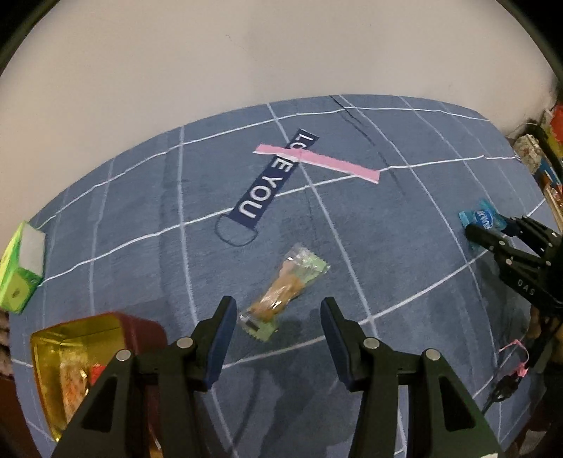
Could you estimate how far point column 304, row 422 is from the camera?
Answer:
4.4 in
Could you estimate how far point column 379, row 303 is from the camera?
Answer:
5.7 in
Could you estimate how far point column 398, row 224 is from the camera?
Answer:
6.8 in
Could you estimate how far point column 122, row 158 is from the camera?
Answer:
9.7 in
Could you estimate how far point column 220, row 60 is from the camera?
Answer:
7.7 in
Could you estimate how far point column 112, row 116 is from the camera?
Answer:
7.8 in
